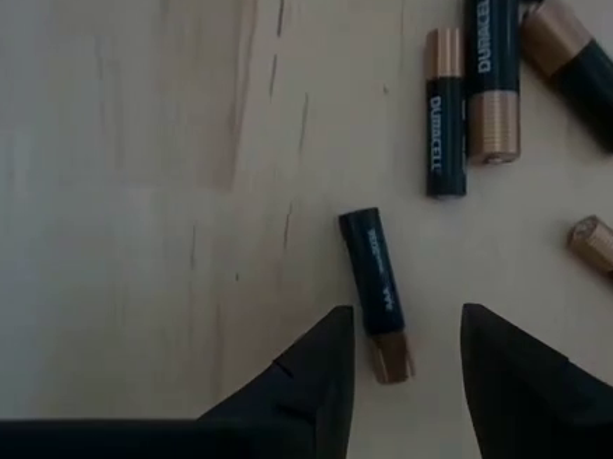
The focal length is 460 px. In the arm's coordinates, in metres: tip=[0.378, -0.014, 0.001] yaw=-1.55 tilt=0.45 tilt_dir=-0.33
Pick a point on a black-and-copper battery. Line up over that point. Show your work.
Black-and-copper battery: pixel (596, 242)
Spot straight below the gripper: (396, 321)
Error right in the picture ≈ 0.054 m
Error up in the picture ≈ 0.019 m
Picture right, in the arm's axes = (cos(yaw), sin(yaw)) = (cos(-1.55), sin(-1.55)) = (0.021, -1.000)
Picture up, in the arm's axes = (-sin(yaw), cos(yaw)) = (1.000, 0.021)
Move = error right × picture right + error up × picture up = 0.054 × (0.021, -1.000) + 0.019 × (1.000, 0.021) = (0.020, -0.054) m
Target = tip + move = (0.378, -0.014) + (0.020, -0.054) = (0.398, -0.068) m
Length of the move = √(0.020² + (-0.054)²) = 0.058 m
Lined up already (within 0.02 m)? 0.058 ≥ 0.02, so no
